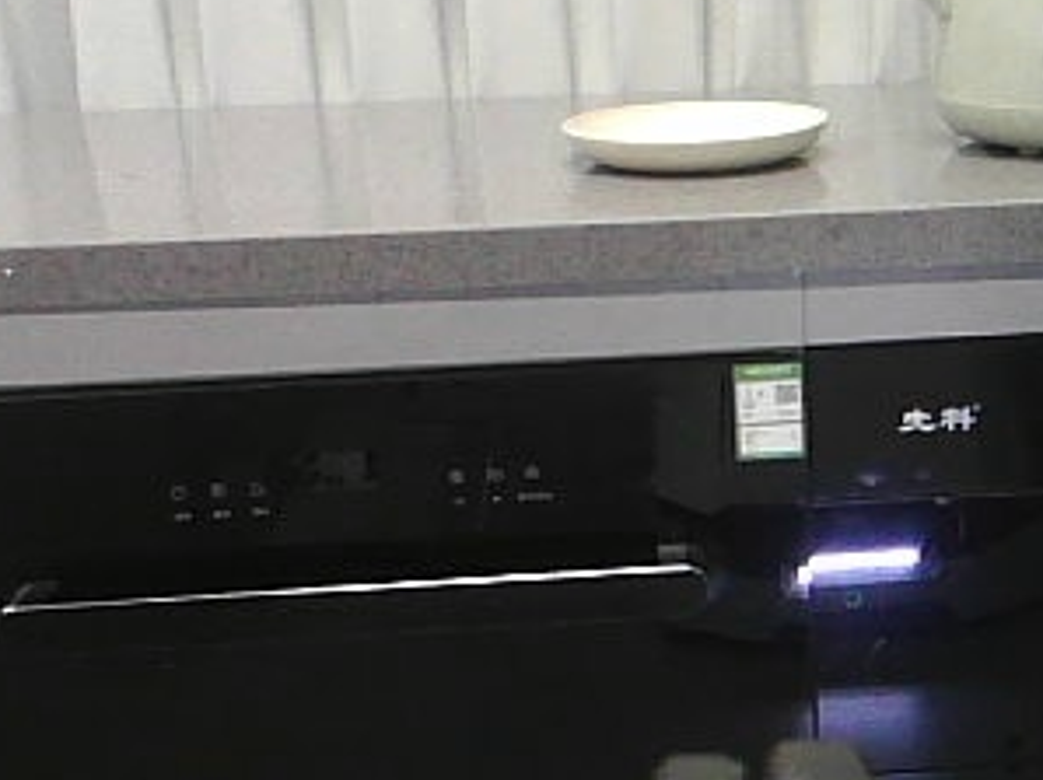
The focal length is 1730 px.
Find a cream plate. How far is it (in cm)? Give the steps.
Position in the image: (740, 138)
Edge pixels: (568, 138), (817, 138)
Size in pixels = 817 - 568 = 249 px
Real size ≈ 17.6 cm
Distance = focal length * real size / size in pixels = 1730 * 17.6 / 249 = 122.3 cm
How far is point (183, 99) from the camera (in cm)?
167.4
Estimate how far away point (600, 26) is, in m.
1.674
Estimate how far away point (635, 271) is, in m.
1.087
